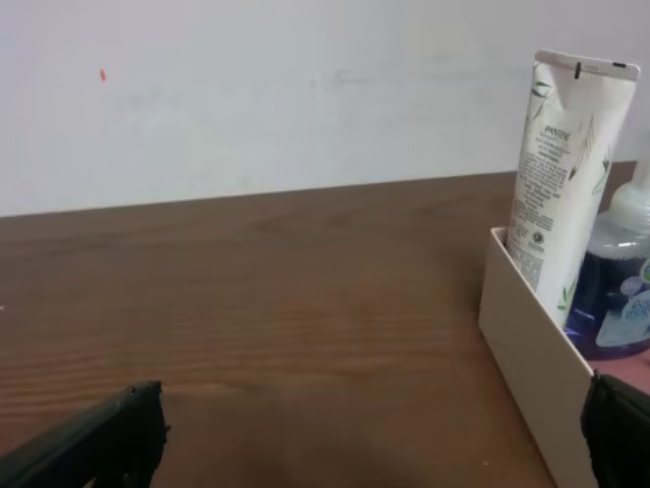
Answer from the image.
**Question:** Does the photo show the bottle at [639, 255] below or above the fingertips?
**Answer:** above

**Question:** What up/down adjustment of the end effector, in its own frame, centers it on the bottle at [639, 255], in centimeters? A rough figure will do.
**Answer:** 6 cm down

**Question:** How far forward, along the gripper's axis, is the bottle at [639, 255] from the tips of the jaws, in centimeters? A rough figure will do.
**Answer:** 18 cm

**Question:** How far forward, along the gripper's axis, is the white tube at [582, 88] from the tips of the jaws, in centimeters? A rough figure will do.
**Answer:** 18 cm

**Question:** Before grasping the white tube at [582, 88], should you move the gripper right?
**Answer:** yes

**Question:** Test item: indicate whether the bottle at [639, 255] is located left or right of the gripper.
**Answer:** right

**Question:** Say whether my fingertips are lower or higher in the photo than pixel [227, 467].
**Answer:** higher

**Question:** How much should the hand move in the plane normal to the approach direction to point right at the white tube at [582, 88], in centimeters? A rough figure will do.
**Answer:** 12 cm right, then 4 cm up

